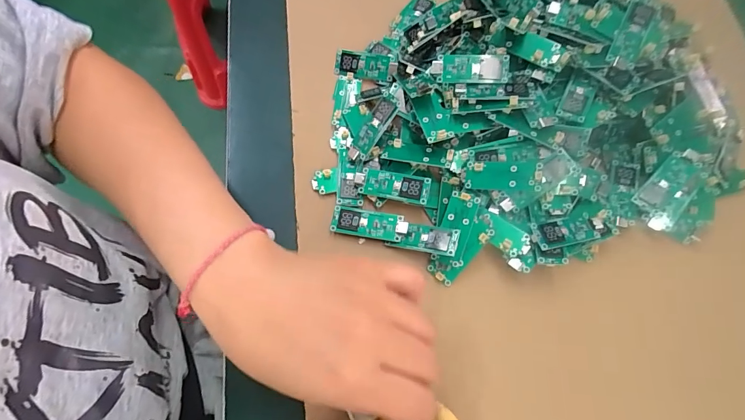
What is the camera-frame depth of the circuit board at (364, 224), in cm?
26.8
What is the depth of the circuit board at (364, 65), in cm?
31.2
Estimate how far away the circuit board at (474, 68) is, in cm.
27.0
